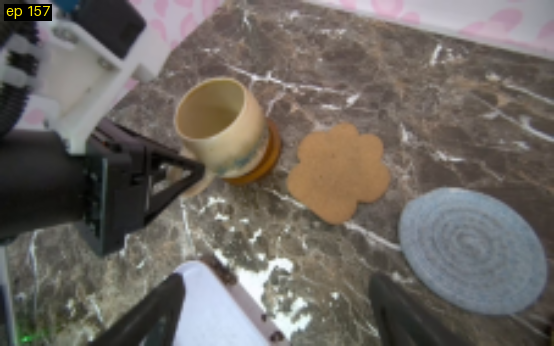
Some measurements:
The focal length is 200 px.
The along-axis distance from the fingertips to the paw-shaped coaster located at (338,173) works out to 6 in.
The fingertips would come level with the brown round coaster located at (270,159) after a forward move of 7 in.
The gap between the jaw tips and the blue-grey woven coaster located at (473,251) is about 8 in.
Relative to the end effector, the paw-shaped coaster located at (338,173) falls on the right.
